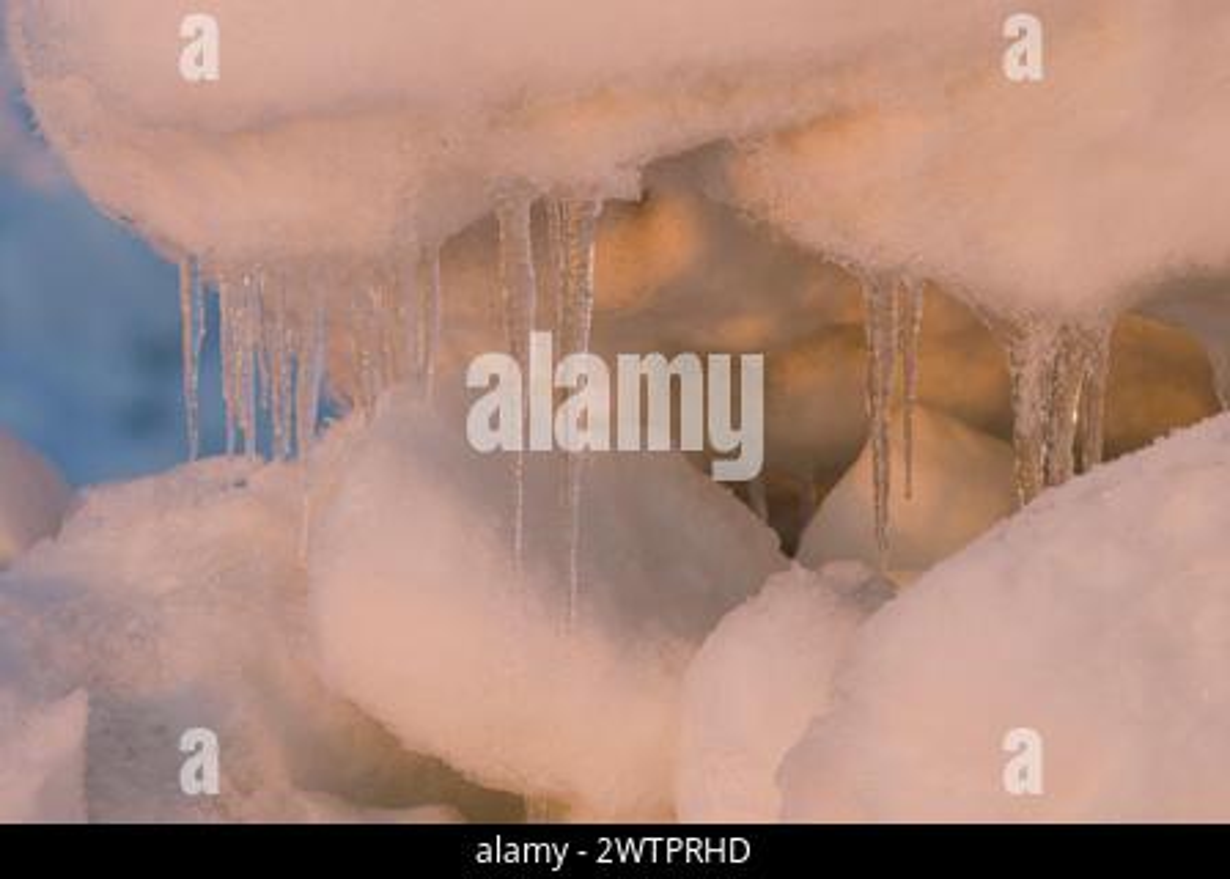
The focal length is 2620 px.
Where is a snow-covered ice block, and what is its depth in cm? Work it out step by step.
Position in the image: (514, 630)
Endpoints: (317, 537), (685, 663)
Span in the image = sqrt((685 - 317)^2 + (663 - 537)^2) = 389 px
Real span: about 20.6 cm
Distance = focal length * real span / span in the image = 2620 * 20.6 / 389 = 138.7 cm
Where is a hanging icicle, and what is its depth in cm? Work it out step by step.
Position in the image: (575, 341)
Endpoints: (569, 627), (575, 199)
Span in the image = sqrt((575 - 569)^2 + (627 - 199)^2) = 428 px
Real span: about 21.1 cm
Distance = focal length * real span / span in the image = 2620 * 21.1 / 428 = 129.2 cm
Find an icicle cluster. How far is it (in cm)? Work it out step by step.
Position in the image: (385, 339)
Endpoints: (188, 355), (588, 317)
Span in the image = sqrt((588 - 188)^2 + (355 - 317)^2) = 402 px
Real span: about 21.3 cm
Distance = focal length * real span / span in the image = 2620 * 21.3 / 402 = 138.8 cm
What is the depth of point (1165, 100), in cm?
124.4
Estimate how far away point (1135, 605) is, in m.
1.114
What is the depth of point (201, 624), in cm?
147.6
